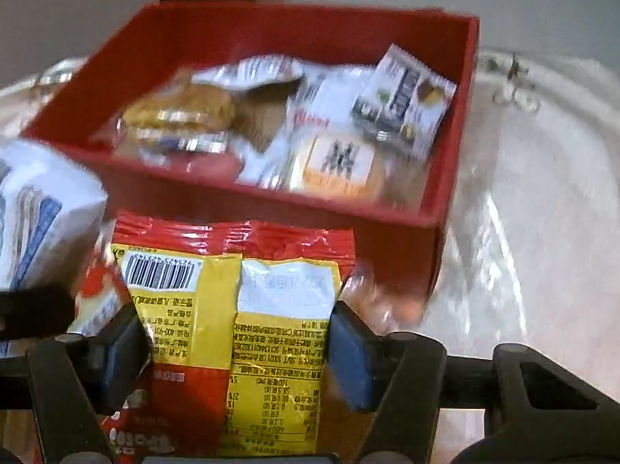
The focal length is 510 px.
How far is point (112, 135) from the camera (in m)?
0.42
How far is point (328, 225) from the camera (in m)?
0.25
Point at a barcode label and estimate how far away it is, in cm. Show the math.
Pixel: (143, 270)
Endpoints: (121, 269), (198, 274)
Span in pixels = sqrt((198 - 121)^2 + (274 - 269)^2) = 77 px
Physical span ≈ 2.1 cm
Depth = focal length * physical span / span in pixels = 510 * 2.1 / 77 = 13.9 cm
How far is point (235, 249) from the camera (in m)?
0.14
